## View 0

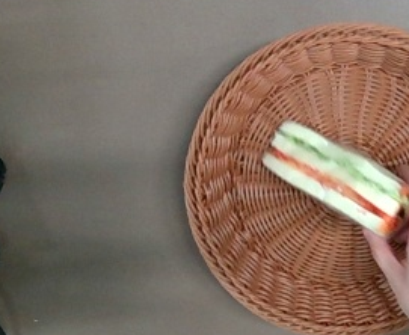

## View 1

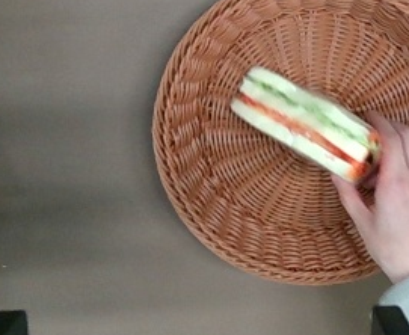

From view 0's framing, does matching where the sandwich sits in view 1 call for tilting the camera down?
yes

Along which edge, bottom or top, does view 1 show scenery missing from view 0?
bottom

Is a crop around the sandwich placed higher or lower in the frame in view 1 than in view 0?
higher

